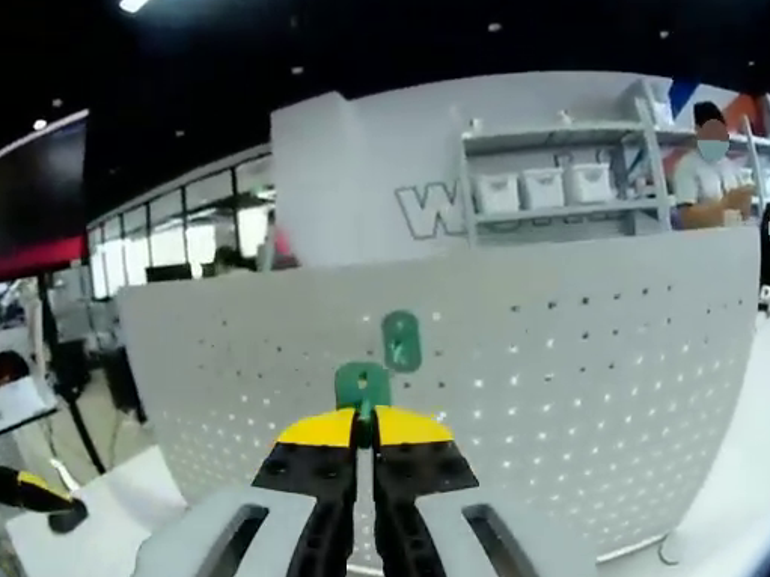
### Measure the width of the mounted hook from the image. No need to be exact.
3 cm

